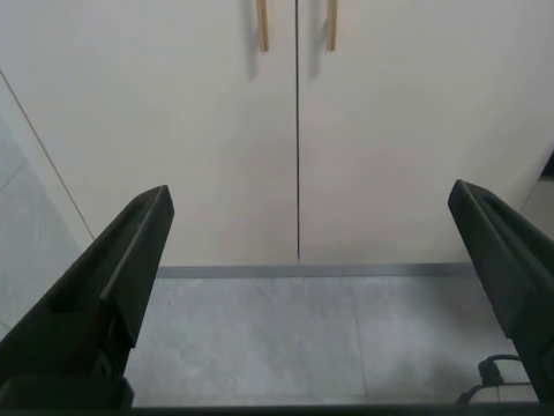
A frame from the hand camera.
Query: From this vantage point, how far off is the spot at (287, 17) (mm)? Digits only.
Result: 440
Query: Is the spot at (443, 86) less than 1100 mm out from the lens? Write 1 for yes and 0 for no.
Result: 1
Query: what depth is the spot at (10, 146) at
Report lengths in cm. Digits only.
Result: 54.4
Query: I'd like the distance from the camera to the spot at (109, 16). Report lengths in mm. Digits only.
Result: 439
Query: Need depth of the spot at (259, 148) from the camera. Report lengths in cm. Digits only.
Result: 56.7
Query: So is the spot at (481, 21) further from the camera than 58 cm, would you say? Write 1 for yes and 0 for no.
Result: 0
